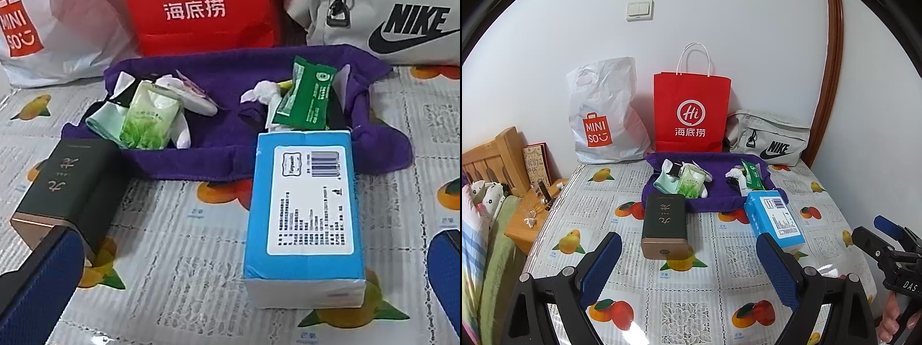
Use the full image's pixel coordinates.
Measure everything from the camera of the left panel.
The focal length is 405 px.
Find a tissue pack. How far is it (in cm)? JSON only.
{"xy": [304, 215], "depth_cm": 30.8}
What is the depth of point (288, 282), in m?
0.270
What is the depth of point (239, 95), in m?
0.540
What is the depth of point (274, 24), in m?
0.593
